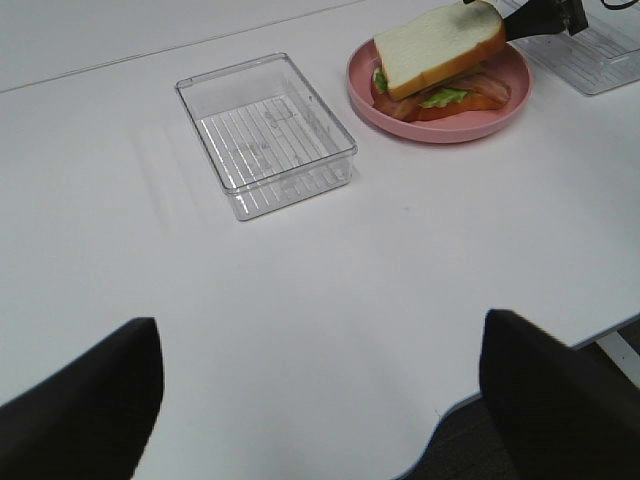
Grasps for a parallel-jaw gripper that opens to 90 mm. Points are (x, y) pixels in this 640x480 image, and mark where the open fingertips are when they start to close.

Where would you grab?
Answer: [[189, 180], [231, 154]]

